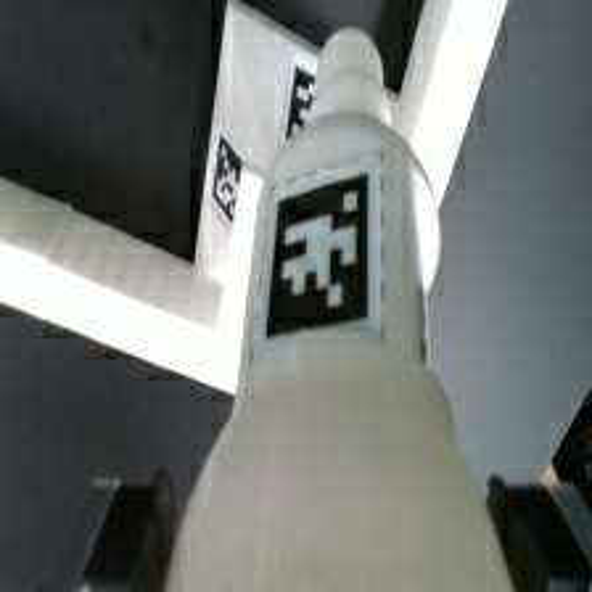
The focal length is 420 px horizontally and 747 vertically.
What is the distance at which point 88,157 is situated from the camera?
21.4 centimetres

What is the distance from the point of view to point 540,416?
28.1 centimetres

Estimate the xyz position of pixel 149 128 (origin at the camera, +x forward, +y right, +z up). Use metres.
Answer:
(0.210, -0.076, 0.046)

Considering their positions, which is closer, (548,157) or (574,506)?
(574,506)

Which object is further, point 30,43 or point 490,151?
point 490,151

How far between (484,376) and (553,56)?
115 millimetres

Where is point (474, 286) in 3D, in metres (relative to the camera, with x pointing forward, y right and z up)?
(0.246, 0.102, 0.001)

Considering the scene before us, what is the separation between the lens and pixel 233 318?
182 mm

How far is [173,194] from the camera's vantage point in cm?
22.1

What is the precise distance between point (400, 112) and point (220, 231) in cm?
9.7

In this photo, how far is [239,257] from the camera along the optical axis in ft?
0.552

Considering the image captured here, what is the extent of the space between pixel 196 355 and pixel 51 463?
139 millimetres

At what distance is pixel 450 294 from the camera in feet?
0.810

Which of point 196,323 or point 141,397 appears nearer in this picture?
point 196,323

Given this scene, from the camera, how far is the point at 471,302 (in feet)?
0.818

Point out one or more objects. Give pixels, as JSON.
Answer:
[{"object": "bulb", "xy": [331, 344]}]

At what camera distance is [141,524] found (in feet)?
0.249

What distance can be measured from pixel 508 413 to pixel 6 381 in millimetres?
321
